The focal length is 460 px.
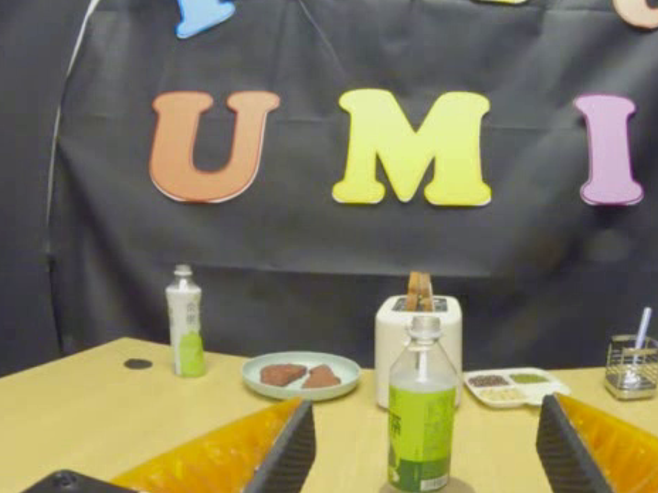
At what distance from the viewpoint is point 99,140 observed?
3.166ft

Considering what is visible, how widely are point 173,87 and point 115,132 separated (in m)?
0.186

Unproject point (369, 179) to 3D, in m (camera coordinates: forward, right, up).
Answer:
(0.937, 0.082, 0.159)

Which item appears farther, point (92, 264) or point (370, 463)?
point (92, 264)

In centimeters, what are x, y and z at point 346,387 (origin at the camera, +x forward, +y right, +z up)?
(66.0, 1.8, -24.3)

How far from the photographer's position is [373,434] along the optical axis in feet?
1.682

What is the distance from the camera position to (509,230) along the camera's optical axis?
87.3 centimetres

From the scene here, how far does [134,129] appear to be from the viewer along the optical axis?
3.244ft

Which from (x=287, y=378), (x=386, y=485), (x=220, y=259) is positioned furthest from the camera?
(x=220, y=259)

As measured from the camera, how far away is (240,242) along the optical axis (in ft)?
3.141

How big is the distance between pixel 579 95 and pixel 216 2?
92.7cm

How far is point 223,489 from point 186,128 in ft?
3.321

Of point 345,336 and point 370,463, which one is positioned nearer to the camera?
point 370,463

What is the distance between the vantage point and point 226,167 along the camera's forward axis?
3.198ft

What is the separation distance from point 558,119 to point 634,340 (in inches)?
22.47

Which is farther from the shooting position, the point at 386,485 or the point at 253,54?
the point at 253,54

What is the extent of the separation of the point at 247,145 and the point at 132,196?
0.298 m

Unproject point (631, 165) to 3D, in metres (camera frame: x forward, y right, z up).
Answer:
(0.830, 0.657, 0.205)

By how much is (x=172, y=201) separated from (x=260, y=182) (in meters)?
0.211

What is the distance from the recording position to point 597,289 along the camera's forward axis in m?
0.850

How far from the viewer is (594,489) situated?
7.8cm

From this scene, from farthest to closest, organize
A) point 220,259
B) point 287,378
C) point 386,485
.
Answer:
point 220,259
point 287,378
point 386,485

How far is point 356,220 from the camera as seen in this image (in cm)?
93.4
